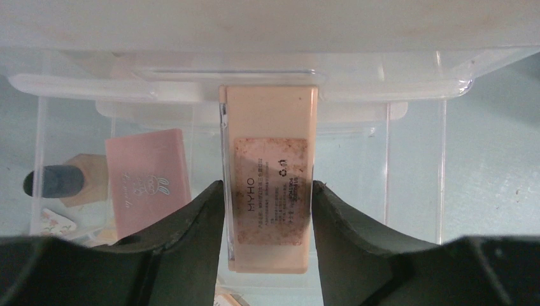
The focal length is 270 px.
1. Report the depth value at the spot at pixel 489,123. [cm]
Approximately 27.4 centimetres.
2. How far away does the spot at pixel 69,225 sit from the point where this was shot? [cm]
Approximately 26.8 centimetres.
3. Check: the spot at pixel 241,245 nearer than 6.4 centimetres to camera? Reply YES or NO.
NO.
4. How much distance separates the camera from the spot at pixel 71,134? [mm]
Approximately 274 millimetres.
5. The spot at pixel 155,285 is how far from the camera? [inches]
Approximately 2.3 inches.
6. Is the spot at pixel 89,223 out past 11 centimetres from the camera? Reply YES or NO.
YES.
